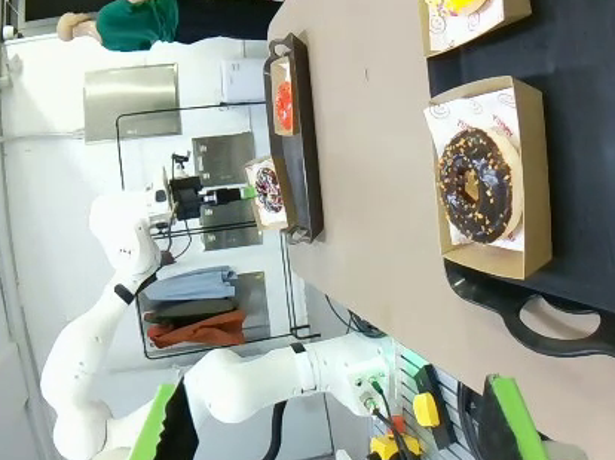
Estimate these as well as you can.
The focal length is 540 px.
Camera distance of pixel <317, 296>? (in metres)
4.26
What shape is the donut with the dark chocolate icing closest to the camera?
It is a round ring with a hole in the middle.
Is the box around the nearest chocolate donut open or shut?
It is open, with the donut visible inside.
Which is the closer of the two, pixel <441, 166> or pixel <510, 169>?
pixel <510, 169>
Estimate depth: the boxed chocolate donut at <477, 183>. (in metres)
0.40
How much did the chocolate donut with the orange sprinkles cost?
Can't tell from the photo.
